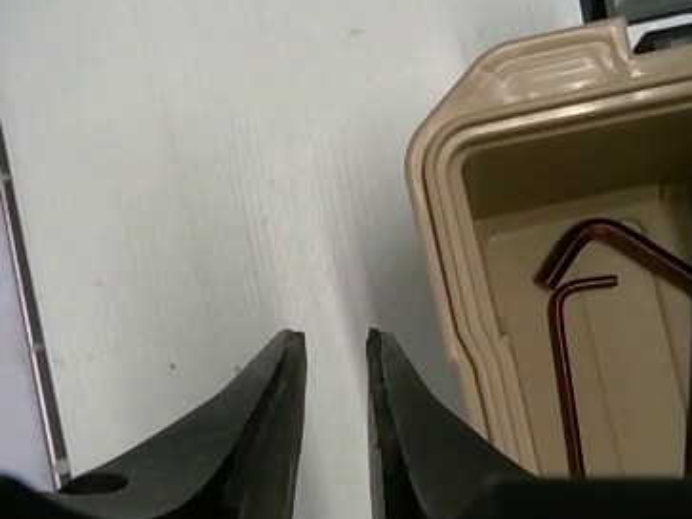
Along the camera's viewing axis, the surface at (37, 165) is 16.3 in out.
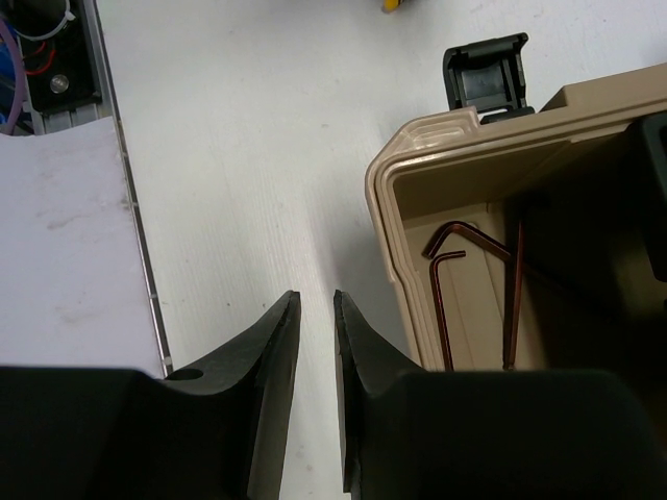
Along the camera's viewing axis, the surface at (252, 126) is 16.2 in out.
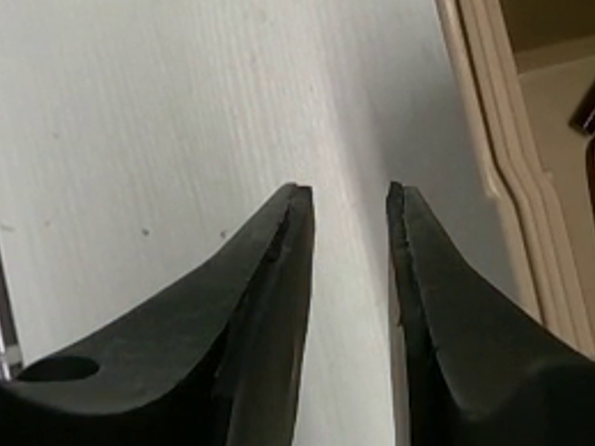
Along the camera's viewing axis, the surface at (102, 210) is 16.3 in out.
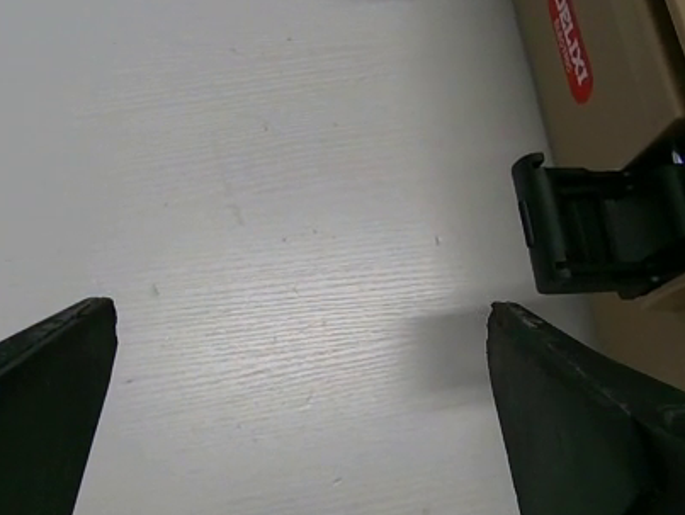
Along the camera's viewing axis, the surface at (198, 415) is 14.2 in out.
